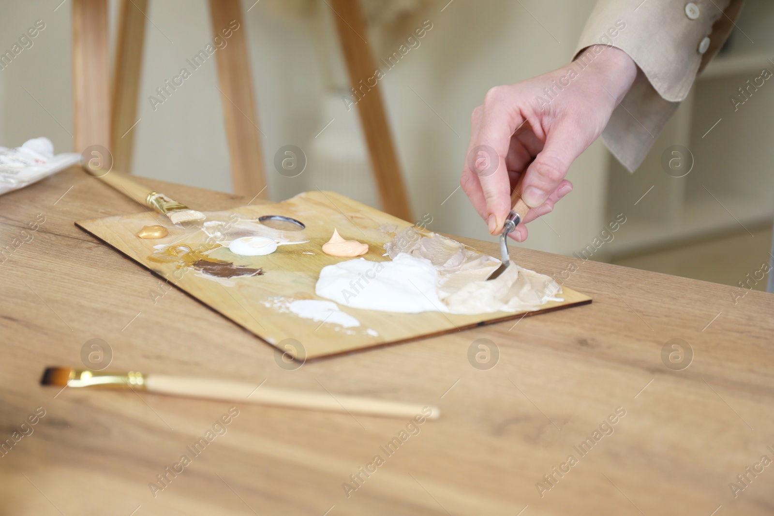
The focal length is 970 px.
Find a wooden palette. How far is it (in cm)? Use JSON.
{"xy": [296, 276], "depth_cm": 68.9}
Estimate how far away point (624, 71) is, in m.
0.826
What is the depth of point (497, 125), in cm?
76.2
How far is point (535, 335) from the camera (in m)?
0.629
